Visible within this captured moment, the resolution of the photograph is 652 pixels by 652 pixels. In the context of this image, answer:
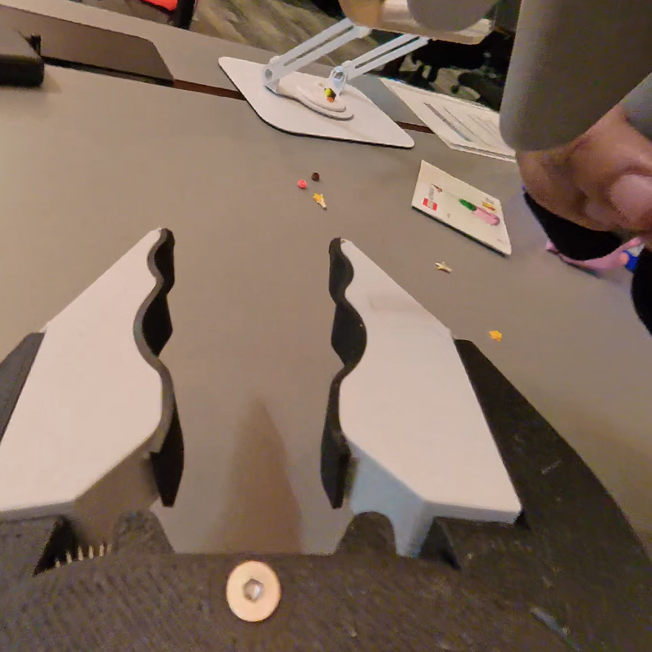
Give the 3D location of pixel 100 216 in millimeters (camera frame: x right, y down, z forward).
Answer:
(-138, -67, 250)

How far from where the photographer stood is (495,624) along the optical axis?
5.4 centimetres

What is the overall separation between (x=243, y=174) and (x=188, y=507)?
0.262 meters

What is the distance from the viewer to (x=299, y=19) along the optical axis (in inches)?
144.68

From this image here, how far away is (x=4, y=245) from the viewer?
8.13 inches

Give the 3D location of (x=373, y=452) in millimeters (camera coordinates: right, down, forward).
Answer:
(6, 19, 74)

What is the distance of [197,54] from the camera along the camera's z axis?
480 mm

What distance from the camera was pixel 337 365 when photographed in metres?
0.264

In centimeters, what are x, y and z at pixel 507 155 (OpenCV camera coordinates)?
(26.5, -26.4, 70.8)

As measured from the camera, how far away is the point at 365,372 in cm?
8.7

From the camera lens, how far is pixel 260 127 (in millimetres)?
424

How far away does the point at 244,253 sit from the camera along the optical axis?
290 mm

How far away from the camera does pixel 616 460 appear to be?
325 mm
